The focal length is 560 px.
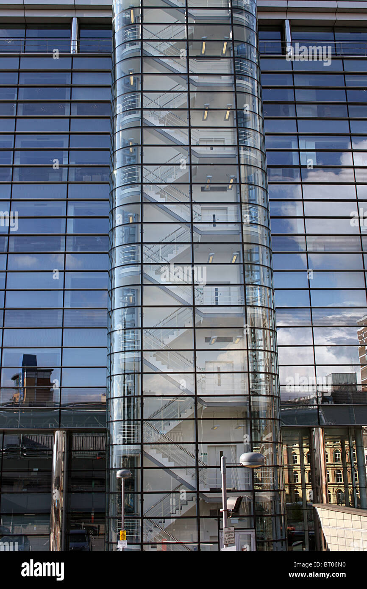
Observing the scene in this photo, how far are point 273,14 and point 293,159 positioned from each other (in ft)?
32.2

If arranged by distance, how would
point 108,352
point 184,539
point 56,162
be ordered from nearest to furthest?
point 184,539
point 108,352
point 56,162

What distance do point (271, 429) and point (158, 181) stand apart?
503 inches

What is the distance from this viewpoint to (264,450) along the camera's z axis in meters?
23.6

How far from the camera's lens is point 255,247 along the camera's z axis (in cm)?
2664

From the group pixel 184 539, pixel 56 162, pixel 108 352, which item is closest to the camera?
pixel 184 539

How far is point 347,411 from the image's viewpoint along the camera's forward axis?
2888 cm

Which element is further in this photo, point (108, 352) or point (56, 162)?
point (56, 162)

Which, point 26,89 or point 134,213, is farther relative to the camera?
point 26,89

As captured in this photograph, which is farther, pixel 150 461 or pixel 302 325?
pixel 302 325

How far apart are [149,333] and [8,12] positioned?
23176 millimetres

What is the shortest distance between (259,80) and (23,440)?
2257cm

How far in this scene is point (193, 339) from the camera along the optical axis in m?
24.9

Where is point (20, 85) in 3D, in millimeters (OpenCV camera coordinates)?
(-9731, -12432, 33312)

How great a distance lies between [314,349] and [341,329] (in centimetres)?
199

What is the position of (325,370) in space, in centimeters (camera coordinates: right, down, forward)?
(747, 400, 2938)

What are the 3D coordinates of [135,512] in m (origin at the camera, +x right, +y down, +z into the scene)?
(-1.89, 8.63, 22.14)

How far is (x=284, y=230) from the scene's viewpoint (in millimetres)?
31344

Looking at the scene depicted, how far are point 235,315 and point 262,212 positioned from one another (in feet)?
18.4

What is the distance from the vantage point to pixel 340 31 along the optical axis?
35344mm

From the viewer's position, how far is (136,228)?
2645 cm

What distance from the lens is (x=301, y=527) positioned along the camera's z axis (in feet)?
91.0

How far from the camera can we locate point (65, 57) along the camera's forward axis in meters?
34.0
